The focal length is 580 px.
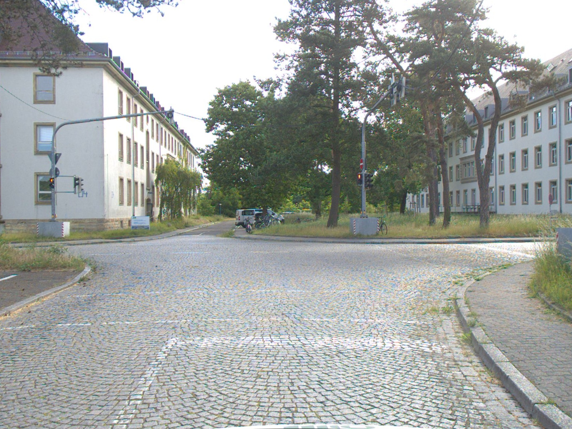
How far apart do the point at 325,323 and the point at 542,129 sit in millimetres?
56685

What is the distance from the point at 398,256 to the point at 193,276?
8293 mm

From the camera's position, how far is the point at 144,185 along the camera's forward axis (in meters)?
57.9

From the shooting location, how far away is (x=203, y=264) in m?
17.1

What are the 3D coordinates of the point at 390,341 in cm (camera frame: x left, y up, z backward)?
(-126, -146, -695)

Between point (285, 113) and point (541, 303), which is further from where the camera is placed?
point (285, 113)

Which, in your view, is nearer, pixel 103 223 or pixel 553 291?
pixel 553 291

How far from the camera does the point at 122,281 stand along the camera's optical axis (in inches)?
525

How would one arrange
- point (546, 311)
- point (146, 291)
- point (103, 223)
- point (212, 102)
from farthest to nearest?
point (212, 102), point (103, 223), point (146, 291), point (546, 311)

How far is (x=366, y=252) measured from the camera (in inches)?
834

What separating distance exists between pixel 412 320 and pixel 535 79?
992 inches

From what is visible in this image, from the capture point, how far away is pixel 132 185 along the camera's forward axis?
171ft

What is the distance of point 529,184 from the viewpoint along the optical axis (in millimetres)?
60735

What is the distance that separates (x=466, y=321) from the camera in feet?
26.9

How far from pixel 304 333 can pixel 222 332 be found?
41.3 inches

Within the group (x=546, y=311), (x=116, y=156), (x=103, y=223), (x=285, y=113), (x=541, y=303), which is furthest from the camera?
(x=116, y=156)

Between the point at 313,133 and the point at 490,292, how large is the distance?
83.8 ft

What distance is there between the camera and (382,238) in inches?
1216

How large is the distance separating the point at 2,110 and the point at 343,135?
25.0m

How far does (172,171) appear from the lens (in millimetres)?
61511

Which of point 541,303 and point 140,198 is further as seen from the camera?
point 140,198

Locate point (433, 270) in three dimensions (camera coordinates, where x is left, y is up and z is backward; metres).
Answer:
(-3.88, -1.40, -15.07)

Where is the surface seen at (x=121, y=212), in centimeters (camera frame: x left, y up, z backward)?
(1349, 11, -4767)
